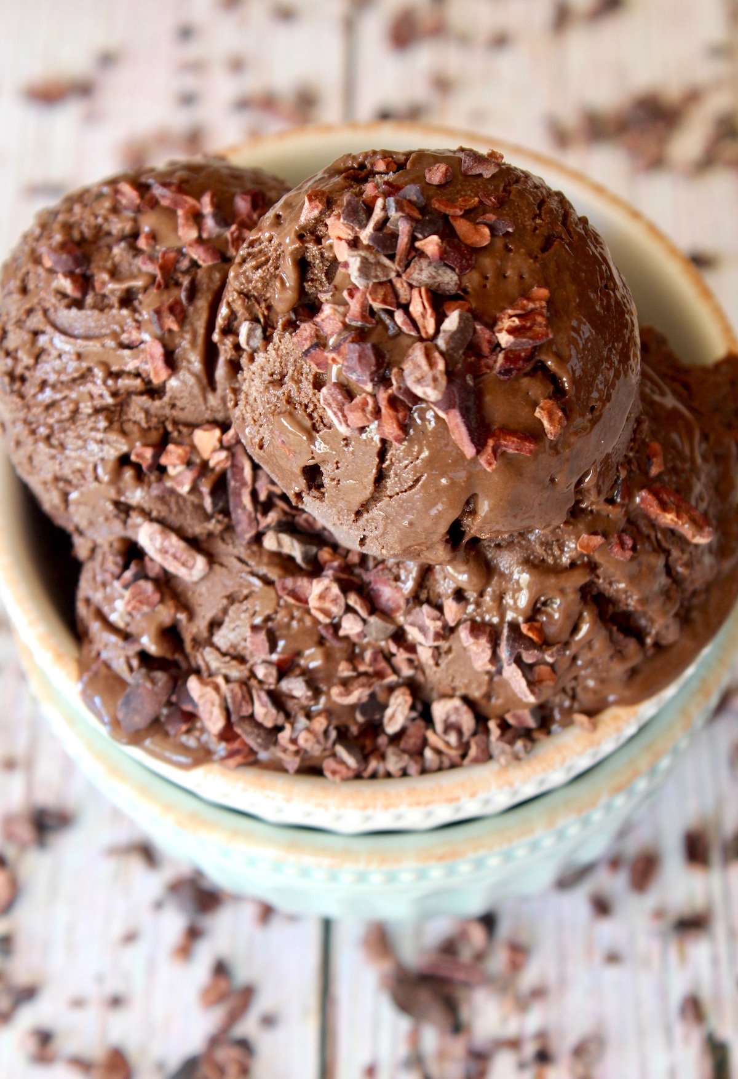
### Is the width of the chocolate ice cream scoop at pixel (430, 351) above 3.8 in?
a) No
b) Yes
a

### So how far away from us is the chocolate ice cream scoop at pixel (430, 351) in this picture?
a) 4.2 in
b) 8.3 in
b

